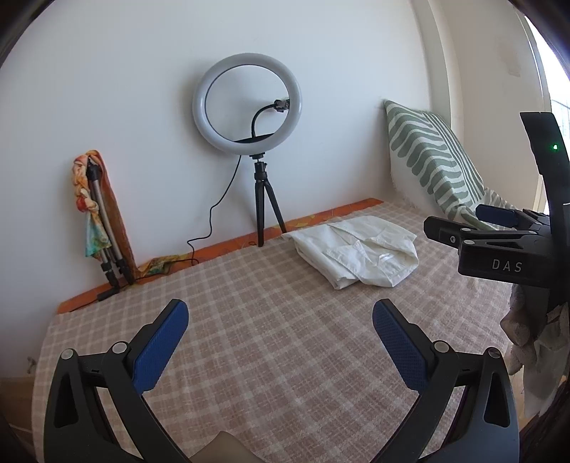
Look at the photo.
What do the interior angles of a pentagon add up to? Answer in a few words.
540 degrees
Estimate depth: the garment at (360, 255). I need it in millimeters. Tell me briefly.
Close to 393 mm.
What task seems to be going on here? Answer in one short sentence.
A white piece of cloth seems to be getting folded or tidied.
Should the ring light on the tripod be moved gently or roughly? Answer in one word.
Gently
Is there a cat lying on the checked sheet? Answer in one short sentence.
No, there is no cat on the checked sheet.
